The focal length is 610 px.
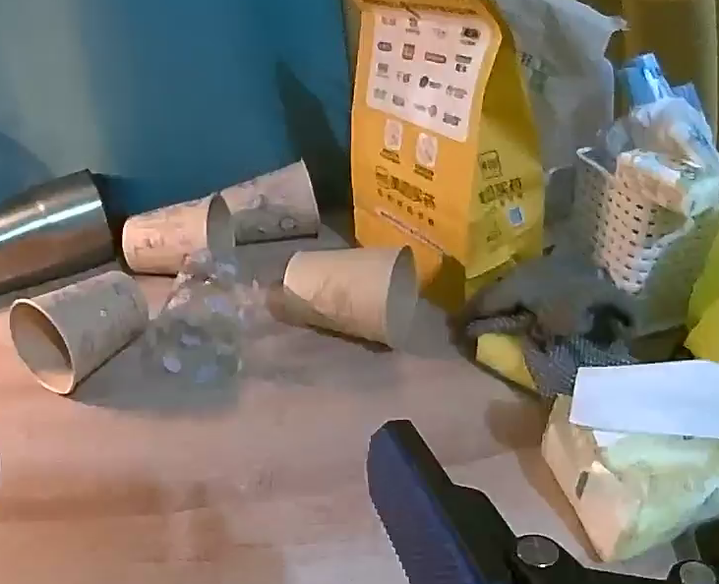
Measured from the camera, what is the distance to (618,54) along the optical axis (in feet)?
1.867

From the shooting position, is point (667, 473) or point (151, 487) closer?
point (667, 473)

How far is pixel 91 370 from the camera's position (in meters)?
0.377

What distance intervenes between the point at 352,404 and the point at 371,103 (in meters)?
0.238

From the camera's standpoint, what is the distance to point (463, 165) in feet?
1.312

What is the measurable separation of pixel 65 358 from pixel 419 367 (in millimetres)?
254

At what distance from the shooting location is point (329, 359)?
423 millimetres

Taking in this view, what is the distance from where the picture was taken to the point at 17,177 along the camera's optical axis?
0.527m

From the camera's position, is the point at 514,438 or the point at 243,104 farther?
the point at 243,104

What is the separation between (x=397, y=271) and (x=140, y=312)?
7.25 inches

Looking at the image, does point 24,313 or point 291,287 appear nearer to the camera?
point 24,313

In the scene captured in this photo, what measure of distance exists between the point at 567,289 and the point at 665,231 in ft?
0.321

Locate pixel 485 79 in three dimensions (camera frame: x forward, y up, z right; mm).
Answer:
(370, 133, 87)

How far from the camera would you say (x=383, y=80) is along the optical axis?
1.492 feet

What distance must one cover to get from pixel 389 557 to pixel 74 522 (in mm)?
170

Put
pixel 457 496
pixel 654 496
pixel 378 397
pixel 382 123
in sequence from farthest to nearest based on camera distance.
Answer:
pixel 382 123
pixel 378 397
pixel 654 496
pixel 457 496

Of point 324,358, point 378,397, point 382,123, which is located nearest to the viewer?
point 378,397

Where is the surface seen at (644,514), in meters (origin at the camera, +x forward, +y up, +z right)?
(0.258, -0.105, 0.145)

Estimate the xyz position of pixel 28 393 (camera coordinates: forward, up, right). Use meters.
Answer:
(0.370, -0.074, -0.226)

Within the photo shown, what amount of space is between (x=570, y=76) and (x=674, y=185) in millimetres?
138

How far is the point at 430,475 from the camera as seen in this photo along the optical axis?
0.098m

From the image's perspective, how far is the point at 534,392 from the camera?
39.3cm

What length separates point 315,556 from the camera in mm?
286
